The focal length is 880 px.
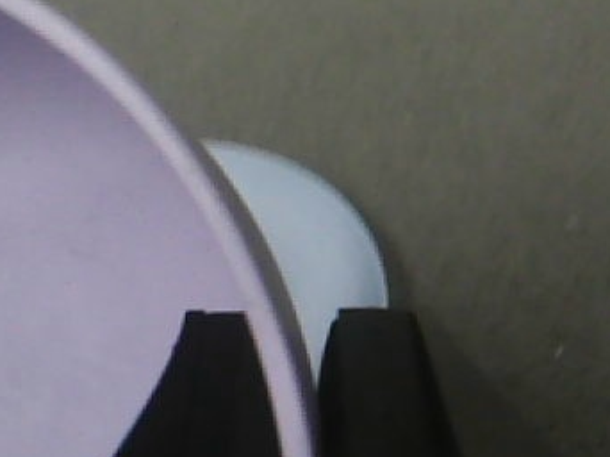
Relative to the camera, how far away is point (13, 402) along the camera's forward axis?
0.520ft

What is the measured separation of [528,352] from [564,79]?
182 mm

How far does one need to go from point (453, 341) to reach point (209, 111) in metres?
0.204

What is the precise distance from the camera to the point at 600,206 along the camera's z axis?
419mm

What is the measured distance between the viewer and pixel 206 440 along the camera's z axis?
0.090 metres

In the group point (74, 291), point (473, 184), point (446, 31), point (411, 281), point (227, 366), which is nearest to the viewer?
point (227, 366)

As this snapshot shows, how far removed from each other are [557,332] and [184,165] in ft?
1.009

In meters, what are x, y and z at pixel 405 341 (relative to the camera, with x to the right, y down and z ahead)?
(0.012, 0.014, 0.112)

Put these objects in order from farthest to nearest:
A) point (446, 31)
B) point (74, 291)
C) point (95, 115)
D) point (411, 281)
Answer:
point (446, 31)
point (411, 281)
point (74, 291)
point (95, 115)

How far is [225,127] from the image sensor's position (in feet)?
1.603

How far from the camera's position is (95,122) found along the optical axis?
0.431 ft

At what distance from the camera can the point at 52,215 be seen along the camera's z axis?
14.8cm

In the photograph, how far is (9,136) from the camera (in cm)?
14.1

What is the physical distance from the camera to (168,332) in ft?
0.481

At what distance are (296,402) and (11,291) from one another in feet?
0.263

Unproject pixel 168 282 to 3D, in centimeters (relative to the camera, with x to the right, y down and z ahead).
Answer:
(-2.2, 0.9, 14.3)

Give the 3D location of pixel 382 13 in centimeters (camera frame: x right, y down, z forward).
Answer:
(4.9, -13.6, 55.1)

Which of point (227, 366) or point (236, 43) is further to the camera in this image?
point (236, 43)

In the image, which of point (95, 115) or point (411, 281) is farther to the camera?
point (411, 281)

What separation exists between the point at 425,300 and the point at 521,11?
0.758 ft

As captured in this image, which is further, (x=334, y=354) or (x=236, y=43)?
(x=236, y=43)

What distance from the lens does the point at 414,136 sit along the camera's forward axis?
466 millimetres

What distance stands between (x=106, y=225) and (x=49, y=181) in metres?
0.012
